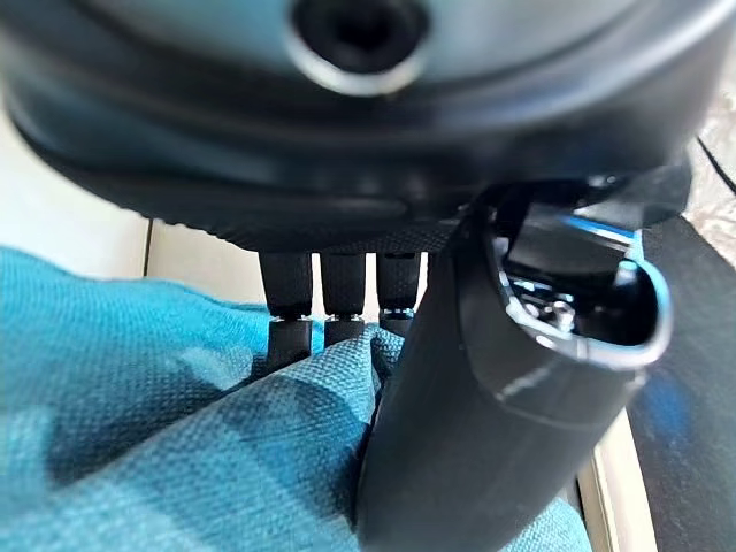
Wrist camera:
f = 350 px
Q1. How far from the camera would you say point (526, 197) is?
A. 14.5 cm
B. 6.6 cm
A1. B

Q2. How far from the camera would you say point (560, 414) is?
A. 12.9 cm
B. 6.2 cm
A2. B

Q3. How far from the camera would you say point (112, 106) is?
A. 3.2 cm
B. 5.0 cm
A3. B

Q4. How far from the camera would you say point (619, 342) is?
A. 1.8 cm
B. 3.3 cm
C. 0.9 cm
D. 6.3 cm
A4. D

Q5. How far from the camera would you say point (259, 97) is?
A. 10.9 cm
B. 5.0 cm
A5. B

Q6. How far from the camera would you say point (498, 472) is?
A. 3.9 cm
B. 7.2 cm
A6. B

